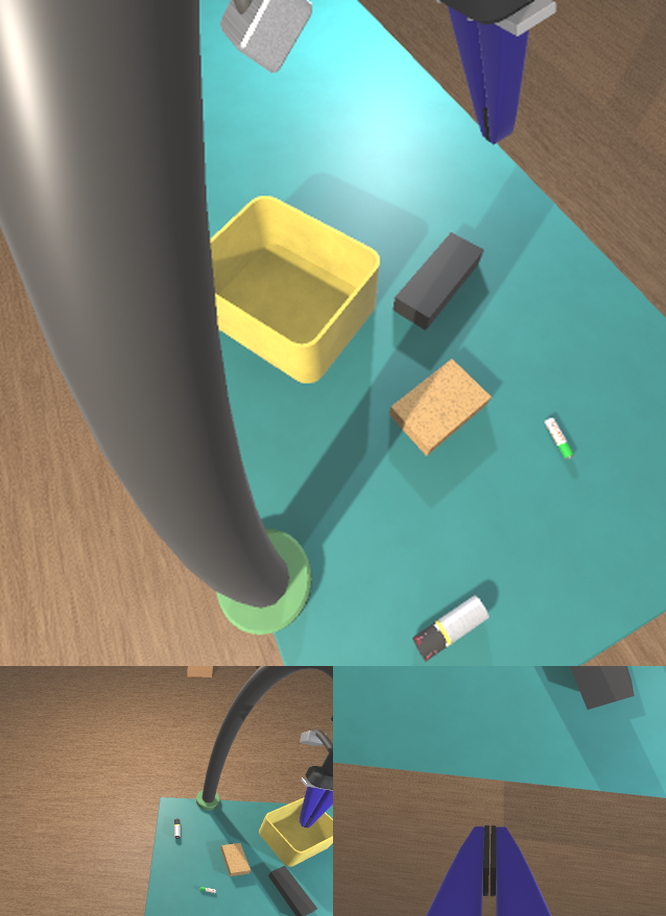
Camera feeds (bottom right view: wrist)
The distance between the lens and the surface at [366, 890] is 269.1 centimetres.
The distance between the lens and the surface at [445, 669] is 44.7 centimetres.
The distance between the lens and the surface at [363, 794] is 186.9 centimetres.
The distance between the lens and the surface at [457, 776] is 167.1 centimetres.
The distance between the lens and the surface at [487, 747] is 53.1 centimetres.
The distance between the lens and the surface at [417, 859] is 226.1 centimetres.
